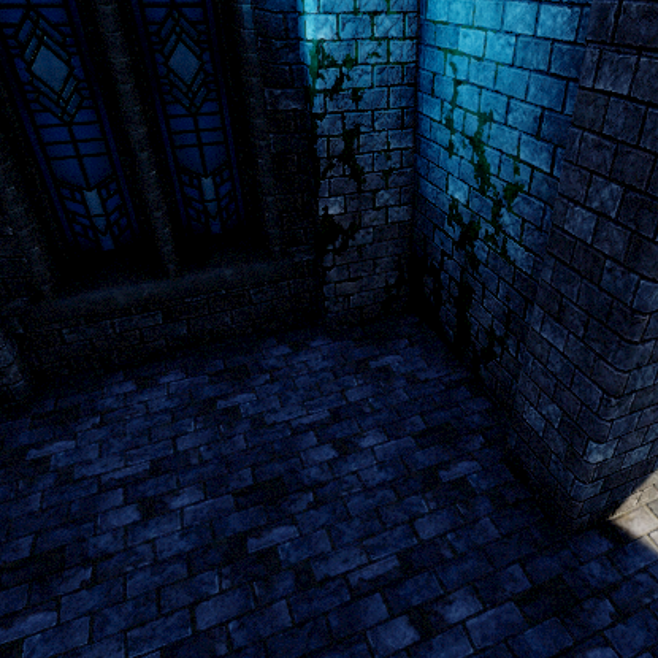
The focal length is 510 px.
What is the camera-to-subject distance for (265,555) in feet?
11.7

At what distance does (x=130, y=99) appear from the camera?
4.06 meters

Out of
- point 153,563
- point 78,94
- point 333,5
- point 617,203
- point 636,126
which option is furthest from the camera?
point 78,94

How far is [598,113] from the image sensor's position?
92.1 inches

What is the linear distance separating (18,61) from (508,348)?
447 centimetres

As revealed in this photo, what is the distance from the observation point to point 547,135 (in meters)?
3.12

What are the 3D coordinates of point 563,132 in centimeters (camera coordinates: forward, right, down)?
(298, 147, -123)

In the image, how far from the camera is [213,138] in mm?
4834

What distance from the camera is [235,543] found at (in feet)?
12.0

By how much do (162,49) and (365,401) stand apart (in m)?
3.47

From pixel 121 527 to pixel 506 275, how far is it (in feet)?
11.2

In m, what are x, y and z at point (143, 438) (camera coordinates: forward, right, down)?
(4.54, -1.53, 0.92)

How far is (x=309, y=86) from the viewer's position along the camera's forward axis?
4241 millimetres

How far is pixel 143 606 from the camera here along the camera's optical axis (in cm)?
337

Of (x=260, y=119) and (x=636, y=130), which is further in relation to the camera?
(x=260, y=119)

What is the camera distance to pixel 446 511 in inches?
146

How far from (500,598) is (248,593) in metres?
1.60

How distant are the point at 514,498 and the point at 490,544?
0.45 m

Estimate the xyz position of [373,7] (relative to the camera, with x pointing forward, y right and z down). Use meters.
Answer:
(4.00, 0.37, -2.60)

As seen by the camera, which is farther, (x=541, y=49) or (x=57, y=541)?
(x=57, y=541)

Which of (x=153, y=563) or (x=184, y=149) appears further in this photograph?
(x=184, y=149)

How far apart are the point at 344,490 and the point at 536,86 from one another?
3171mm

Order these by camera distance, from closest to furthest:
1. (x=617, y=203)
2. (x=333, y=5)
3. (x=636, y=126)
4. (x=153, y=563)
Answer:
1. (x=636, y=126)
2. (x=617, y=203)
3. (x=153, y=563)
4. (x=333, y=5)
